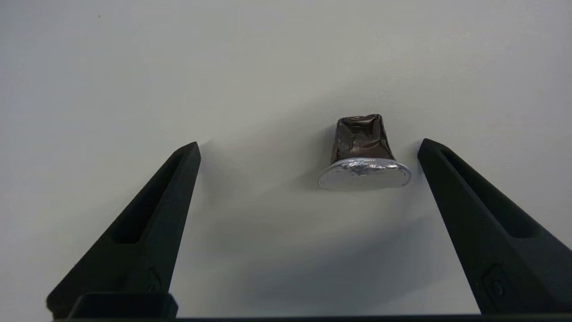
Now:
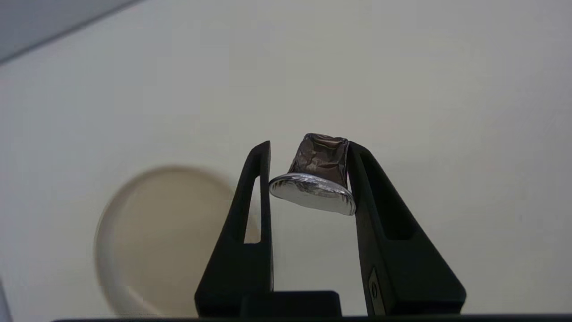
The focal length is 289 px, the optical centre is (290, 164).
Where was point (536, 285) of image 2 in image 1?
out of view
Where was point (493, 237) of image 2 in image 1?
out of view
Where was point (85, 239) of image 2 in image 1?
out of view
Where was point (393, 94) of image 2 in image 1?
out of view
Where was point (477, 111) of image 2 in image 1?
out of view
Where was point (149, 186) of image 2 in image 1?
out of view
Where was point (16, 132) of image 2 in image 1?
out of view
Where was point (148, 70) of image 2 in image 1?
out of view
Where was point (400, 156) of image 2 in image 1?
out of view
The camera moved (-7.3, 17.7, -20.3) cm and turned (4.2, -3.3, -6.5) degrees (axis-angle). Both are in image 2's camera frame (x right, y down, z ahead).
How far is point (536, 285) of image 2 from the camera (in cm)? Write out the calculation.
Same point in image 1: out of view, so can't triangulate
Depth by eye ≈ 30.5 cm
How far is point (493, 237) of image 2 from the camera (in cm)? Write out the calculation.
Same point in image 1: out of view, so can't triangulate
Depth by eye ≈ 31.2 cm
